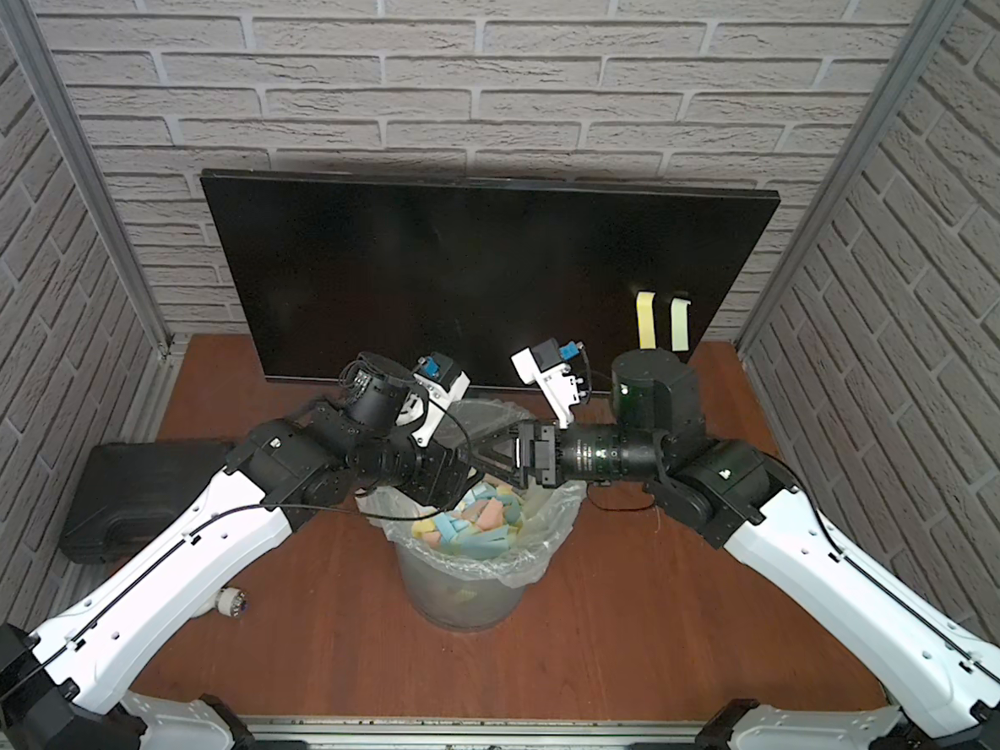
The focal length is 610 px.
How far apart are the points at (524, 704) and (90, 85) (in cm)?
105.8
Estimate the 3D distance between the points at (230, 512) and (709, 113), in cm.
88.6
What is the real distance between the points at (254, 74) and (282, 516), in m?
0.69
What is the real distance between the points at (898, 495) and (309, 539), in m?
0.86
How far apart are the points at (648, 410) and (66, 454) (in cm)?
85.5
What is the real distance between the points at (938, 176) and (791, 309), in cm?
34.0
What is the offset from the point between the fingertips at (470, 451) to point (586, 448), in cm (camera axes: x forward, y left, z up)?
-7.4, -10.4, 0.9
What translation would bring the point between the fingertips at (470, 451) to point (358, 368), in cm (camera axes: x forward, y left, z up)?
-12.5, 10.7, 8.2
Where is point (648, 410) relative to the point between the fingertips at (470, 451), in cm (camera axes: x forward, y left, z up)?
-12.5, -14.4, 4.5
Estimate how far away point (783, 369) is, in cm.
114.8
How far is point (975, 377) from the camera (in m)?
0.74
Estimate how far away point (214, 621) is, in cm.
87.8
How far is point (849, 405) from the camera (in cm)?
97.0
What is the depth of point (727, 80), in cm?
87.5
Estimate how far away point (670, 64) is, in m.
0.86
